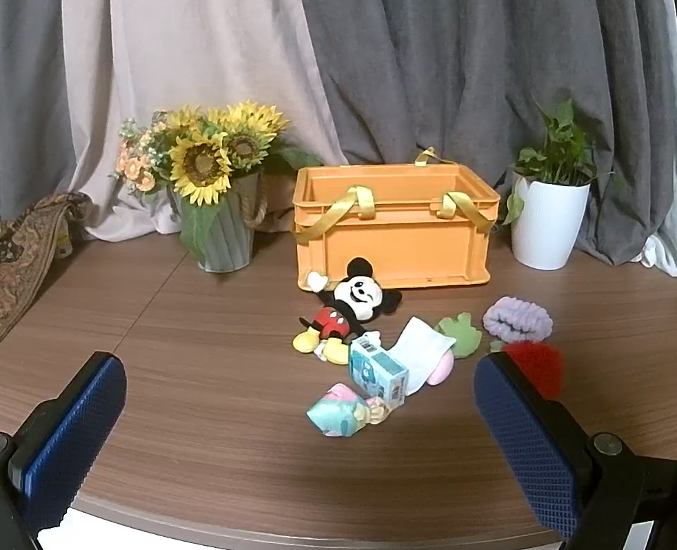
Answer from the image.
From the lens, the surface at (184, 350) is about 509 mm away.
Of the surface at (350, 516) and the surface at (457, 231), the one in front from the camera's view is the surface at (350, 516).
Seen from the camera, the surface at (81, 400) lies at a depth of 79 mm.
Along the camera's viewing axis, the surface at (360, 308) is 535 mm out.
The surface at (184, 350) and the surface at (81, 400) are 457 mm apart.
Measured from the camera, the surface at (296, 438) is 393 mm away.
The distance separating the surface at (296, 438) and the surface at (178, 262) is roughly 444 mm.
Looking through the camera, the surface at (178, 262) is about 716 mm away.
